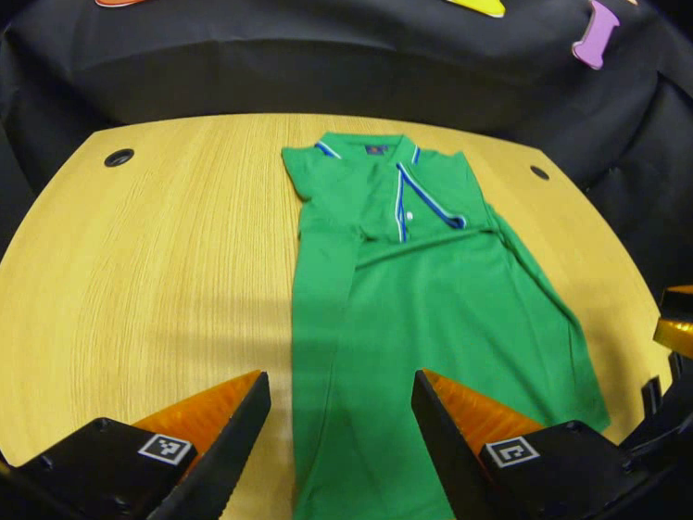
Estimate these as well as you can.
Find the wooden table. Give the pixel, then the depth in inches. (x=148, y=284), 9.1in
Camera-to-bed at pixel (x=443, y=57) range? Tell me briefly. I don't see any bed in this image.
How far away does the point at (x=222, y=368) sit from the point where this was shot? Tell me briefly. The depth is 7.9in.
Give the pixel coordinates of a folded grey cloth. I'd need a view that shows the folded grey cloth, and this one doesn't.
